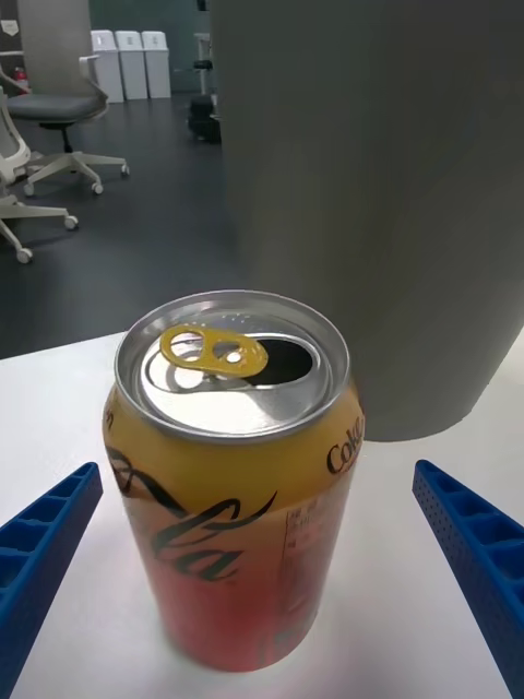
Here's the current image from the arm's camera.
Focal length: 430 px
Estimate how far from the lens the can is. Roughly 3.4 inches
how wide the can is? Roughly 2.3 inches
